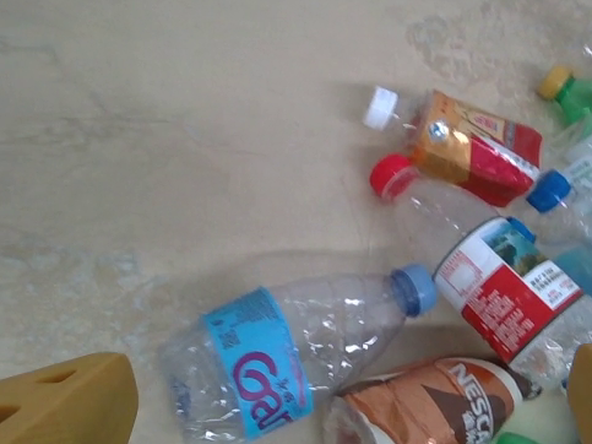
1. Which way does the light-blue label located at column 288, row 362 slide in the picture if it's pulled away from the brown-labelled bottle located at column 428, row 418, right or left?
left
2. If a robot used the light-blue label located at column 288, row 362's position as its estimate of where the brown-labelled bottle located at column 428, row 418 is, which way would that estimate be off in the image, right or left?
left
